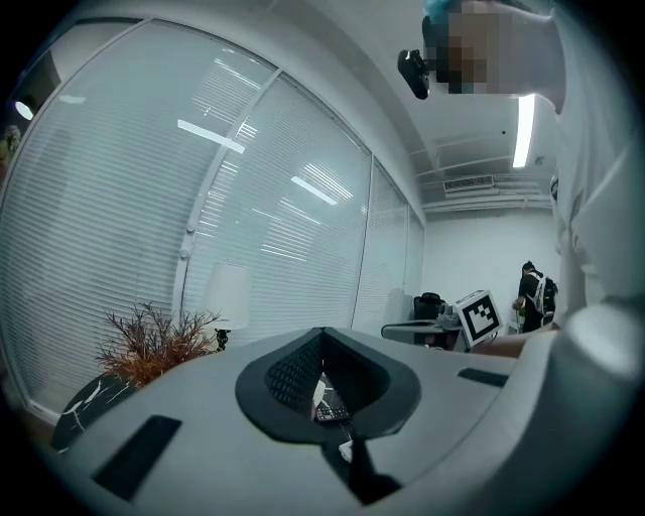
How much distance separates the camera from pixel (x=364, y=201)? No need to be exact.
Along the camera's viewing axis, pixel (x=364, y=201) is 46 inches out.
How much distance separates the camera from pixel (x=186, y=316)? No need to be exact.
Along the camera's viewing axis, pixel (x=186, y=316) is 17 inches out.
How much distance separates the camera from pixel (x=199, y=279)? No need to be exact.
Along the camera's viewing axis, pixel (x=199, y=279) is 19 inches out.
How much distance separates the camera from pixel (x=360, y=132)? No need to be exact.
Along the camera's viewing axis, pixel (x=360, y=132) is 45 inches out.
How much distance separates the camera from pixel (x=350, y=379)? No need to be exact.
Along the camera's viewing axis, pixel (x=350, y=379) is 3 inches out.
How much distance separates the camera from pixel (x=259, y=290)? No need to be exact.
Along the camera's viewing axis, pixel (x=259, y=290) is 25 inches out.
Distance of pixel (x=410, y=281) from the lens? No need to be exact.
The z-distance from the camera to pixel (x=410, y=281) is 80 inches.
